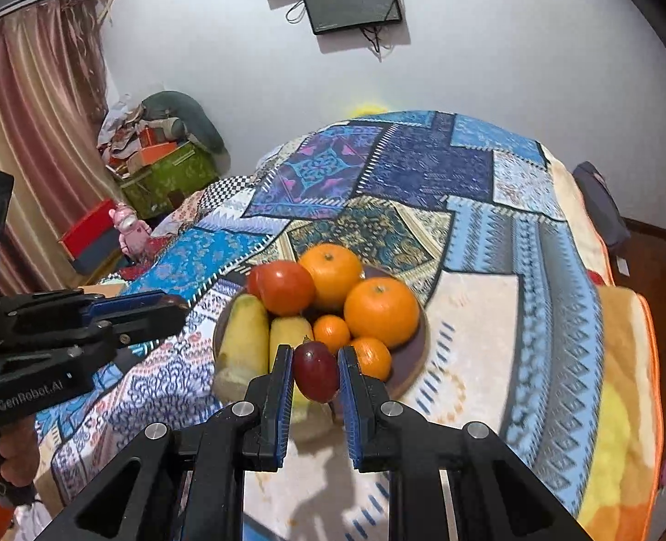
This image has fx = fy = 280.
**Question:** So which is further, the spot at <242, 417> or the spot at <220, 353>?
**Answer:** the spot at <220, 353>

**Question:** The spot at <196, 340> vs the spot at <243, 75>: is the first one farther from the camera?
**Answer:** nope

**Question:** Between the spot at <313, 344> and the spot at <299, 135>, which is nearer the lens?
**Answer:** the spot at <313, 344>

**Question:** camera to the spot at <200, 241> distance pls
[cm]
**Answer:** 44.4 cm

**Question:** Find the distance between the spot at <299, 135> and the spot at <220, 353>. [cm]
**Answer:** 141.6 cm

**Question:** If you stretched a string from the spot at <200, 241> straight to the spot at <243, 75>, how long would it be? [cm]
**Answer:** 124.8 cm

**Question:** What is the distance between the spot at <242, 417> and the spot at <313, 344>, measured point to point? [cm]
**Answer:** 4.8 cm

